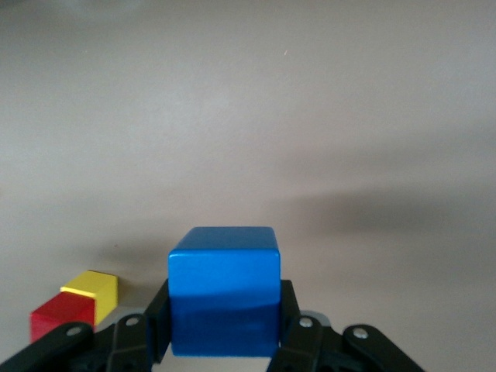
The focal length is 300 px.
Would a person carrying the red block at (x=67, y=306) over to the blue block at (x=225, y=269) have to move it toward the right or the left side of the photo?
Right
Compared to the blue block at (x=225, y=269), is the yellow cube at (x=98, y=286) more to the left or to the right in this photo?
Left
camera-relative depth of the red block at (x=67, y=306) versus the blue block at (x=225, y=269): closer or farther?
Farther
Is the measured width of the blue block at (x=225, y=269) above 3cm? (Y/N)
Y
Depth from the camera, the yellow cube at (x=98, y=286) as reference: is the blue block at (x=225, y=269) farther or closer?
Closer
